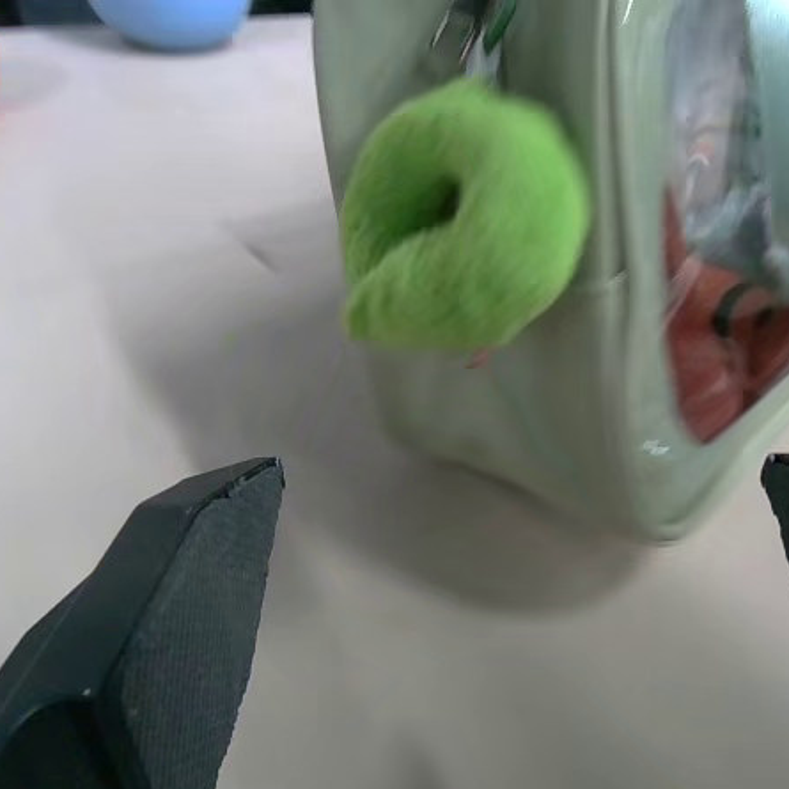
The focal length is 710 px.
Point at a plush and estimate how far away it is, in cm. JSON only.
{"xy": [465, 208], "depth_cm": 11.5}
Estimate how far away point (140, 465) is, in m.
0.213
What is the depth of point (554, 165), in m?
0.116
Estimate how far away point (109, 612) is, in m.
0.062
